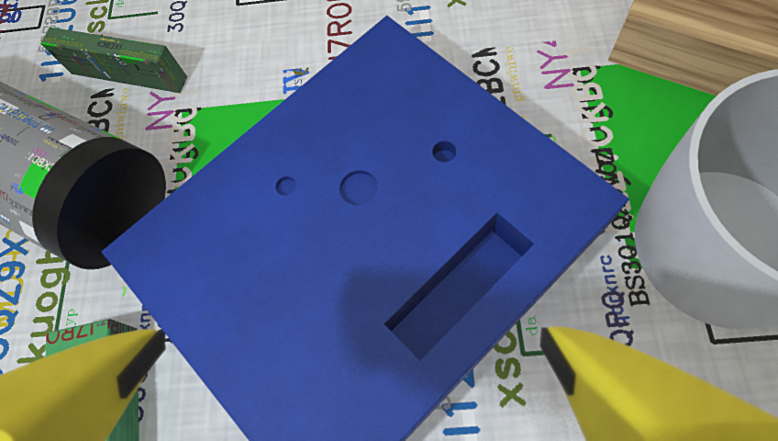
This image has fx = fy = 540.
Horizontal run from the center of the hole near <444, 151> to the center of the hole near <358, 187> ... 45 mm
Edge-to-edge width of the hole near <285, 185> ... 10 mm
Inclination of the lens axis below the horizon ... 68 deg
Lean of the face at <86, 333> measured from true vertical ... 90 deg
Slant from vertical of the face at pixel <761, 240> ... 90 deg
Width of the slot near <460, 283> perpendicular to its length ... 22 mm
